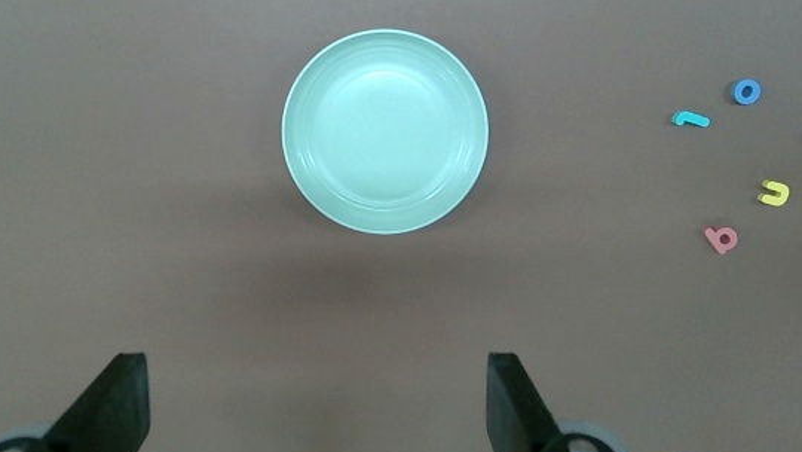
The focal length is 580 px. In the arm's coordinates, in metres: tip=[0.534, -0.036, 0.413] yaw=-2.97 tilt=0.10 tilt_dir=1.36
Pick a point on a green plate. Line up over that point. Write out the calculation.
Green plate: at (385, 125)
Spot straight below the gripper: (359, 136)
Error right in the picture ≈ 0.026 m
Error up in the picture ≈ 0.010 m
Picture right, in the arm's axes = (cos(yaw), sin(yaw)) = (cos(-2.97), sin(-2.97)) = (-0.985, -0.171)
Picture up, in the arm's axes = (-sin(yaw), cos(yaw)) = (0.171, -0.985)
Move = error right × picture right + error up × picture up = 0.026 × (-0.985, -0.171) + 0.010 × (0.171, -0.985) = (-0.024, -0.014) m
New position = tip + move = (0.534, -0.036) + (-0.024, -0.014) = (0.510, -0.050) m
Length of the move = √((-0.024)² + (-0.014)²) = 0.028 m
Lined up to begin with (within 0.02 m)? 0.028 ≥ 0.02, so no
